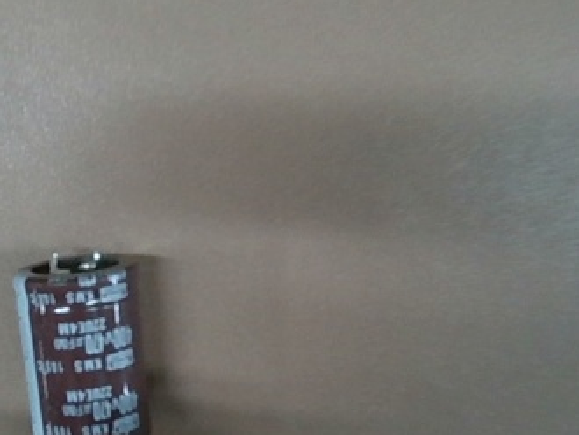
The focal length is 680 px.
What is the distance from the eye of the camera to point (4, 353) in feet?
0.57

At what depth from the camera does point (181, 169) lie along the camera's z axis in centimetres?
17.4

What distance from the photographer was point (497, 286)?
7.38 inches

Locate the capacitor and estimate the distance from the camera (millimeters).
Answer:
(83, 362), 150 millimeters

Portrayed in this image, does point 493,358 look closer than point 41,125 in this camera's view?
No

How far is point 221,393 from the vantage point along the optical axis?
0.18 m

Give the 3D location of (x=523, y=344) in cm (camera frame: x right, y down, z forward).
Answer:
(6.2, 3.5, 19.0)

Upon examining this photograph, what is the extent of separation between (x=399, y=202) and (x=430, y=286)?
0.079 ft

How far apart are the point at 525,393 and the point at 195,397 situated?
90 mm

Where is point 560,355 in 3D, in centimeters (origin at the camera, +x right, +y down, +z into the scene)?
(7.2, 3.7, 19.2)

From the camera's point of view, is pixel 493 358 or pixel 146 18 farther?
pixel 493 358

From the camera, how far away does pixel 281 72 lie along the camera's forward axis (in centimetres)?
17.4

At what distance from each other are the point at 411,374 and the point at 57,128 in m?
0.11

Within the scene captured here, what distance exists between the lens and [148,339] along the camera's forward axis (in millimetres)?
179

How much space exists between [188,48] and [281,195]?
4.4 centimetres

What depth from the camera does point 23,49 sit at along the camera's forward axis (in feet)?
0.55

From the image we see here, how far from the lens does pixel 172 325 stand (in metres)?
0.18
